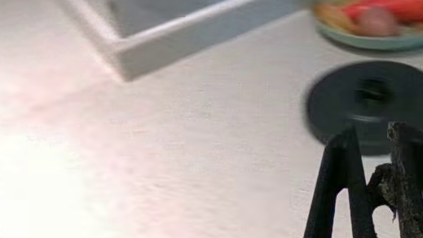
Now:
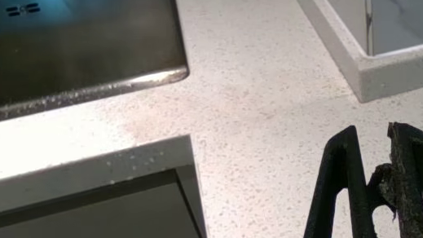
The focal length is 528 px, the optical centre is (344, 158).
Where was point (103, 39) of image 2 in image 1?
out of view
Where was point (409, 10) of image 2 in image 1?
out of view
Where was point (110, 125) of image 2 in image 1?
out of view
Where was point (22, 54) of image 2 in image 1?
out of view
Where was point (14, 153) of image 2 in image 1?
out of view
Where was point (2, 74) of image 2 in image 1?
out of view
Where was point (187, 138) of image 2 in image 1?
out of view
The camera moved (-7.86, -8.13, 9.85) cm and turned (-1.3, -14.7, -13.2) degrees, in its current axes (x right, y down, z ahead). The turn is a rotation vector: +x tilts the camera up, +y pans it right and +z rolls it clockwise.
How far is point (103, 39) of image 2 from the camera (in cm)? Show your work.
Match in image 1: out of view, so can't triangulate
Depth by eye ≈ 91.6 cm
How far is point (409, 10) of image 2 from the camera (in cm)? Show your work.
Match in image 1: out of view, so can't triangulate
Depth by eye ≈ 50.5 cm
